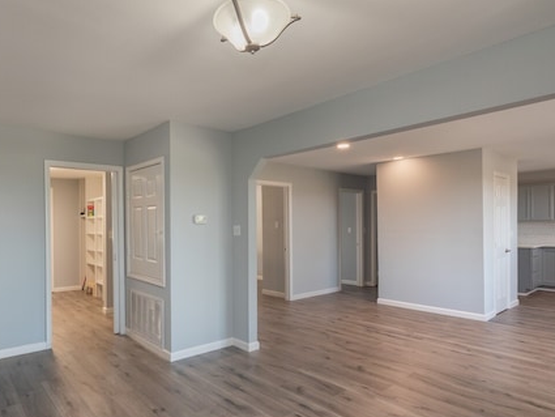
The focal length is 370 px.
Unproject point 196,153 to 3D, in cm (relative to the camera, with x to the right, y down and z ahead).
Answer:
(-90, -59, 402)

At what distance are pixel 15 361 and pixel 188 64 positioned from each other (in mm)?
3464

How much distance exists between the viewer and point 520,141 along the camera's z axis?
5394 mm

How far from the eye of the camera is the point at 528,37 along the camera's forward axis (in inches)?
94.0

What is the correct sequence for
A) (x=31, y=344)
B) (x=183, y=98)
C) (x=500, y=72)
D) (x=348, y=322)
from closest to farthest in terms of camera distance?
(x=500, y=72)
(x=183, y=98)
(x=31, y=344)
(x=348, y=322)

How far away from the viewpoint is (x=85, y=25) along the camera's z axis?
1.96 metres

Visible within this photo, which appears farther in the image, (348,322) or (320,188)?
(320,188)

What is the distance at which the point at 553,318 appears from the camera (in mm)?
5864

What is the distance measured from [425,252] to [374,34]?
15.3 ft

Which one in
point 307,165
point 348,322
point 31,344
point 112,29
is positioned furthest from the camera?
point 307,165

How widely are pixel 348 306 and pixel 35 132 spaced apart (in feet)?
17.3

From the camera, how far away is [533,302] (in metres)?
7.00

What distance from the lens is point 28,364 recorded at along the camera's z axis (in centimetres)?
345

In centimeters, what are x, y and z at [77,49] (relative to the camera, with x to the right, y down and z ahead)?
(-123, -97, 220)

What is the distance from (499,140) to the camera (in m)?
5.27

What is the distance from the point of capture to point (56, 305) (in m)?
6.09

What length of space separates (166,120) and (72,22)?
1.88 metres

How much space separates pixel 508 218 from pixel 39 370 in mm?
6979

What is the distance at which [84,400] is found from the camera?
2.78 m

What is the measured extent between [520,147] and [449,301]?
94.1 inches

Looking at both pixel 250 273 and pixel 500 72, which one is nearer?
pixel 500 72

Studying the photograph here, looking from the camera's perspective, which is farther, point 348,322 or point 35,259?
point 348,322

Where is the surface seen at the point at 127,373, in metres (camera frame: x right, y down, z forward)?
(-1.45, 1.58, 3.35)
